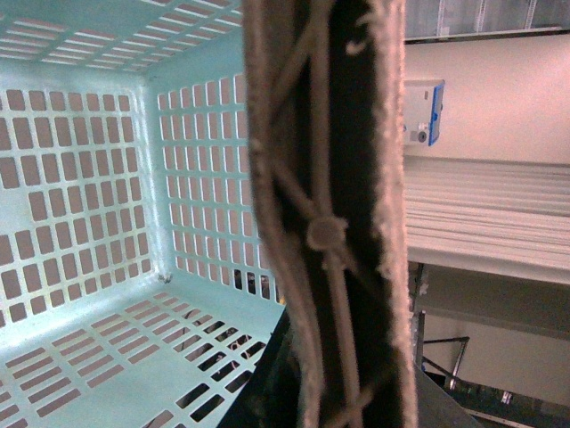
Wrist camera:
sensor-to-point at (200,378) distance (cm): 25.3
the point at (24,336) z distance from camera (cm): 27.7
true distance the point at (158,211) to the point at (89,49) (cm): 15.3
